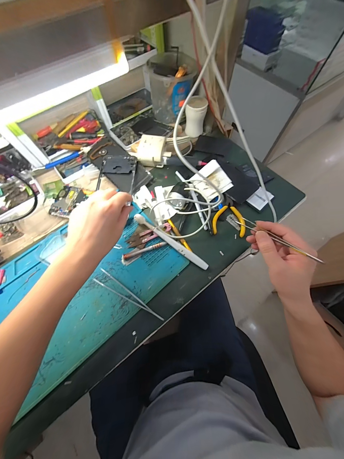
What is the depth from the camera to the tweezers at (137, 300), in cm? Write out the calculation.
Opposite edges: (94, 278), (163, 321)
True span across the line of sight ≈ 14.9 cm
Span in pixels = √((163 - 94)² + (321 - 278)²) = 81 px
Focal length ≈ 180 px
Distance = focal length × true span / span in pixels = 180 × 14.9 / 81 = 33.1 cm
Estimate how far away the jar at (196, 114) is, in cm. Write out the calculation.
Opposite edges: (198, 95), (190, 138)
True span across the line of sight ≈ 11.4 cm
Span in pixels = √((198 - 190)² + (138 - 95)²) = 44 px
Distance = focal length × true span / span in pixels = 180 × 11.4 / 44 = 46.6 cm
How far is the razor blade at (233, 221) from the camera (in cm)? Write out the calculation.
Opposite edges: (226, 216), (240, 229)
True span across the line of sight ≈ 4.2 cm
Span in pixels = √((240 - 226)² + (229 - 216)²) = 19 px
Distance = focal length × true span / span in pixels = 180 × 4.2 / 19 = 39.8 cm
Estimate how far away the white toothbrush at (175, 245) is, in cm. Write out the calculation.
Opposite edges: (134, 215), (207, 268)
True span across the line of sight ≈ 18.7 cm
Span in pixels = √((207 - 134)² + (268 - 215)²) = 90 px
Distance = focal length × true span / span in pixels = 180 × 18.7 / 90 = 37.4 cm
